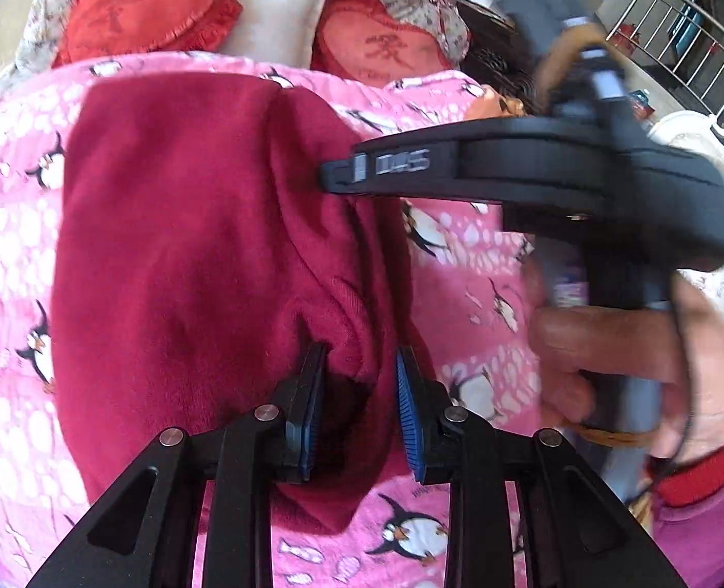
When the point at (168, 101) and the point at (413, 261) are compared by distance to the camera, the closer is the point at (168, 101).
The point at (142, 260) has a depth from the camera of 10.8cm.
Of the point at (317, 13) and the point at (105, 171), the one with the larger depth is the point at (317, 13).
